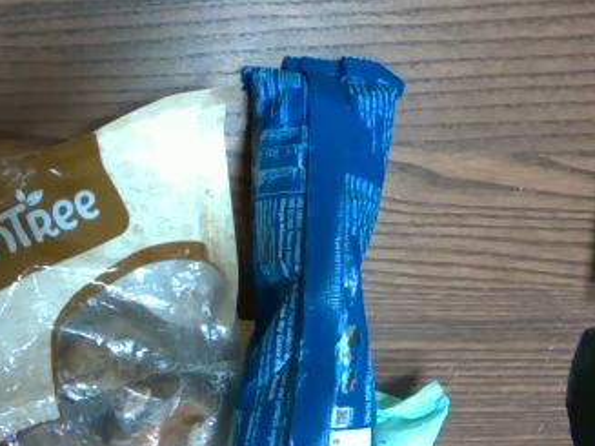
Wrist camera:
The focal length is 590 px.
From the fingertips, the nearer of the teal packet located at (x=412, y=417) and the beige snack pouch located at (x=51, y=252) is the beige snack pouch.
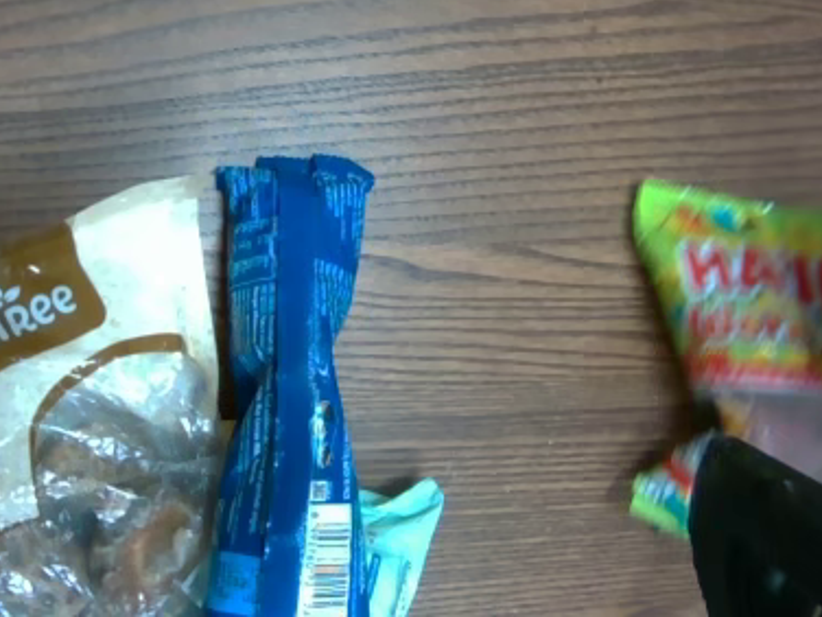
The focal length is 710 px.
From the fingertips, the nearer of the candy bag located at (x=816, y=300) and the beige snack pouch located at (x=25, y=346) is the beige snack pouch.
